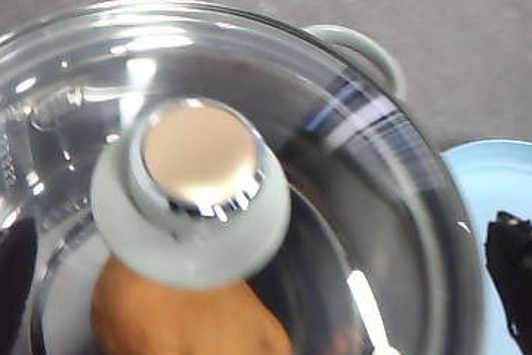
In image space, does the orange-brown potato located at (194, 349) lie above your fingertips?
no

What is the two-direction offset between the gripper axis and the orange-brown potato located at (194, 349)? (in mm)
left 29 and down 121

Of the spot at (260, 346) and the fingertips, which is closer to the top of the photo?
the fingertips

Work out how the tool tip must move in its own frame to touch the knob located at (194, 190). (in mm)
left 23, down 32 and forward 80

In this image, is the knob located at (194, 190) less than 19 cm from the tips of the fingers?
yes

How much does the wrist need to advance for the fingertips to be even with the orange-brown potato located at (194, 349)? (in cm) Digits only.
10.9

